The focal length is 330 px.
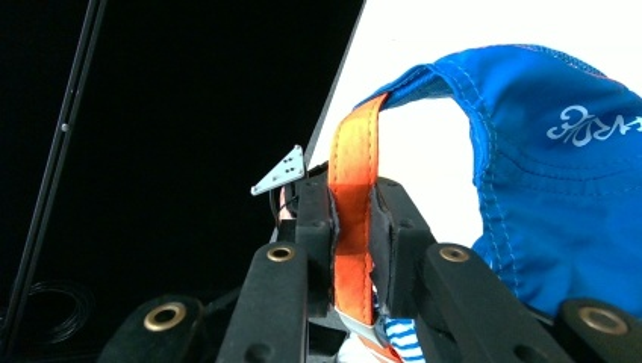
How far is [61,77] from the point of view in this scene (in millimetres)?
925

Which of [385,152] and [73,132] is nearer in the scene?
[385,152]

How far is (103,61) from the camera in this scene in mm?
960

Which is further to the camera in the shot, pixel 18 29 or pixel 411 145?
pixel 18 29

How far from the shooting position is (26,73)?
2.910ft

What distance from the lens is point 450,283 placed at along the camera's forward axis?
62 mm

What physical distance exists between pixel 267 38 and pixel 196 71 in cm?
27.2

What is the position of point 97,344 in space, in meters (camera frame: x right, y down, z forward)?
(-0.841, 0.616, 1.232)

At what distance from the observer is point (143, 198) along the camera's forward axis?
44.99 inches

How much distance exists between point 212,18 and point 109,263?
0.92 m

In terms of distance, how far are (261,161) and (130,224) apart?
51.4cm

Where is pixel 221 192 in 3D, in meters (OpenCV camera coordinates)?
(-0.381, 0.045, 1.274)

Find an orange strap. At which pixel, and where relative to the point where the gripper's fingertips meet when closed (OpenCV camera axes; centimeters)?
(352,227), offset (0.2, 1.0, 0.4)

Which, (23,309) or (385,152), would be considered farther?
(23,309)

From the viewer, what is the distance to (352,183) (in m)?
0.11

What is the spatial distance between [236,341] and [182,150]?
1.21 metres

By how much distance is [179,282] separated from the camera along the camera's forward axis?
1314mm

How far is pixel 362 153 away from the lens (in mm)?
111
